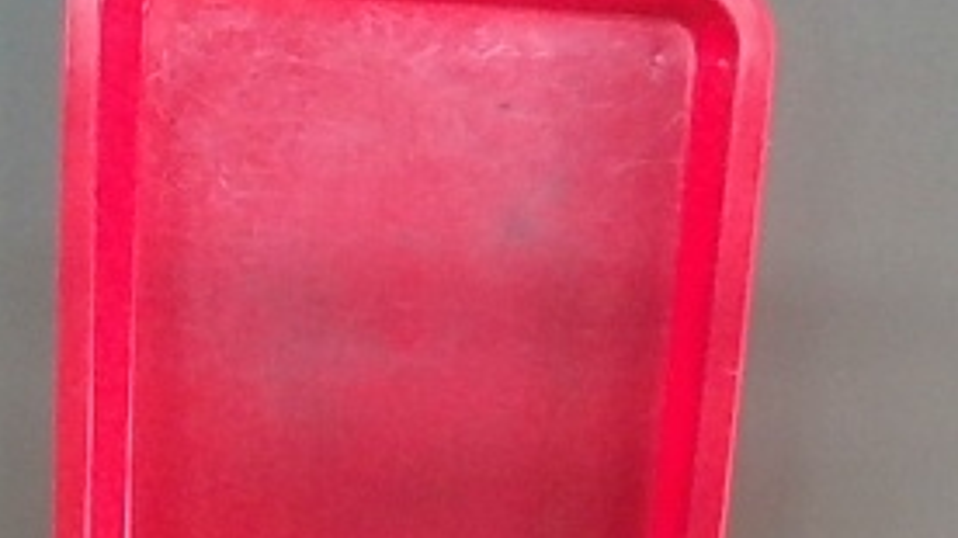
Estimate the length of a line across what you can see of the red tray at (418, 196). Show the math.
True size: about 26.1 cm
Opposite edges: (61, 330), (736, 373)
Apparent size = sqrt((736 - 61)^2 + (373 - 330)^2) = 676 px
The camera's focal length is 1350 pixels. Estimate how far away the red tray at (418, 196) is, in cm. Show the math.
Distance = focal length * true size / apparent size = 1350 * 26.1 / 676 = 52.1 cm
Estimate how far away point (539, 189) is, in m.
0.53
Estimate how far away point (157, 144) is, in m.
0.53
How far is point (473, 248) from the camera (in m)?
0.54
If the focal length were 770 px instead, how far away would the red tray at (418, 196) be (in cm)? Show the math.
Distance = focal length * true size / apparent size = 770 * 26.1 / 676 = 29.7 cm
